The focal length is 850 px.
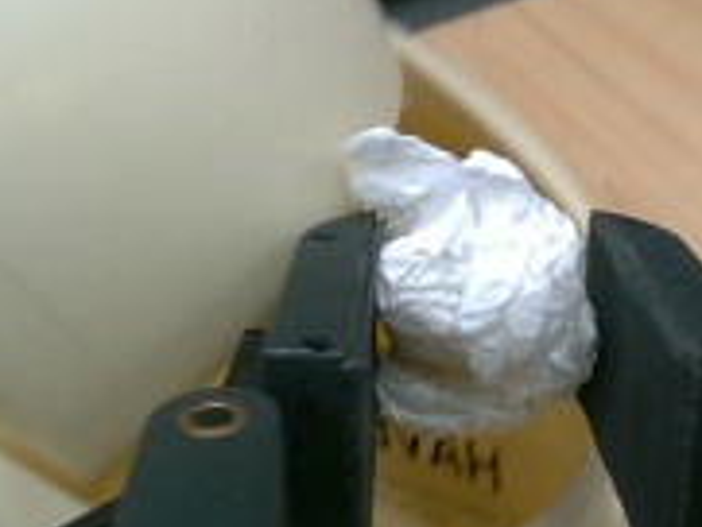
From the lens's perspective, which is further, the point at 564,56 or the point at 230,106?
the point at 564,56

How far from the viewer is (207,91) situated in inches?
3.96

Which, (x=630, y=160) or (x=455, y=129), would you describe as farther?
(x=630, y=160)

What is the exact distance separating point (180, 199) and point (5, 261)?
20 mm

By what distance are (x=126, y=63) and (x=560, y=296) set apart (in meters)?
0.06

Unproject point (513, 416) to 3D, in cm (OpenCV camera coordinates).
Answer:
(1.8, 1.7, 9.4)

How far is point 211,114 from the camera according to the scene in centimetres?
10.1

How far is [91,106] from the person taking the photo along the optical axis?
3.68 inches

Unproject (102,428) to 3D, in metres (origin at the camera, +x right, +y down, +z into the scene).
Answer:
(-0.029, 0.019, 0.103)

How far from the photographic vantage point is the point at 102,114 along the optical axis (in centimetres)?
9.4

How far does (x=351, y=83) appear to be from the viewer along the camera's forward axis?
0.10m

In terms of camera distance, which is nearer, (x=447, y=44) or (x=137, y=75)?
(x=137, y=75)

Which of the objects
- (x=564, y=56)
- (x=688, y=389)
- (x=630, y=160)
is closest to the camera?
(x=688, y=389)

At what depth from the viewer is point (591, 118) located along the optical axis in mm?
394

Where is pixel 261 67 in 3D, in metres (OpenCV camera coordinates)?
(-0.011, -0.025, 0.106)

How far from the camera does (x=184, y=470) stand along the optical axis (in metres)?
0.06

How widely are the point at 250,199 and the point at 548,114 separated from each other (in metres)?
0.33

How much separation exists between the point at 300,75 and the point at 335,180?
0.84 inches

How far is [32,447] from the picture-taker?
0.341 feet

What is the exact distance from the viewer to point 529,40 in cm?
44.8

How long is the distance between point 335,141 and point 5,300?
40 mm

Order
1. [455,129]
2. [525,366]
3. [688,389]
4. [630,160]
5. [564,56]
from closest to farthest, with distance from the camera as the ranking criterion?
[688,389] → [525,366] → [455,129] → [630,160] → [564,56]

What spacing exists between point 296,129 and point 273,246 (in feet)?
0.08
